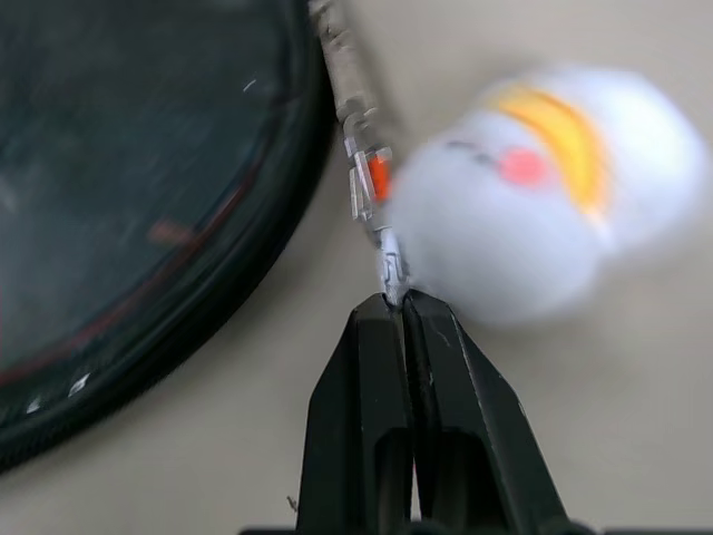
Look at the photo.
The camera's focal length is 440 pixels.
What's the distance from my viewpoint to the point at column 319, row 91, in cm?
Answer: approx. 12.2 centimetres
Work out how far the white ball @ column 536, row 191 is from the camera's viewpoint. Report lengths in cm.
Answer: approx. 8.5 centimetres
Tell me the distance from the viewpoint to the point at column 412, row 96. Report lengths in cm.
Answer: approx. 13.2 centimetres
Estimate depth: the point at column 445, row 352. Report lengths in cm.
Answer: approx. 7.2 centimetres
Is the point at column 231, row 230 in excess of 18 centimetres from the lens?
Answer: no
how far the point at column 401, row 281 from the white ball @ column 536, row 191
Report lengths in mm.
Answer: approx. 32 millimetres
